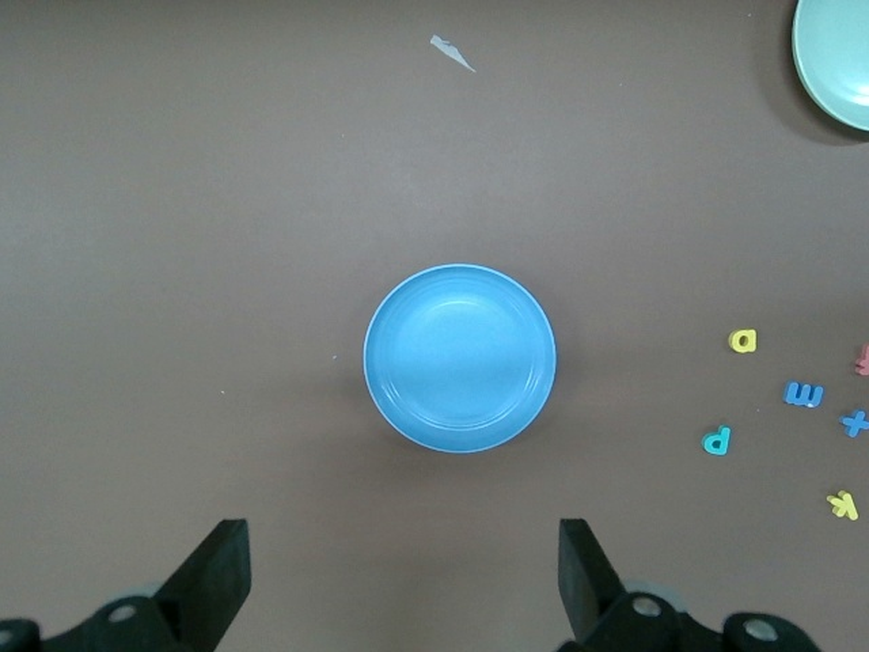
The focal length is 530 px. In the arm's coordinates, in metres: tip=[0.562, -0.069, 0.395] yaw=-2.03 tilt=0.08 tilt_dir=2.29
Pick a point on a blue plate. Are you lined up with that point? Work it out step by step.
Blue plate: pixel (459, 342)
Spot straight below the gripper: (440, 330)
Gap right in the picture: about 0.020 m
Gap up in the picture: about -0.014 m
Picture right, in the arm's axes = (cos(yaw), sin(yaw)) = (cos(-2.03), sin(-2.03)) = (-0.443, -0.896)
Picture up, in the arm's axes = (-sin(yaw), cos(yaw)) = (0.896, -0.443)
Move = gap right * picture right + gap up * picture up = 0.020 * (-0.443, -0.896) + (-0.014) * (0.896, -0.443) = (-0.021, -0.012) m
Target = tip + move = (0.562, -0.069) + (-0.021, -0.012) = (0.541, -0.081) m
Distance to move = sqrt((-0.021)^2 + (-0.012)^2) = 0.024 m
Lined up (within 0.02 m)? 0.024 >= 0.02, so no
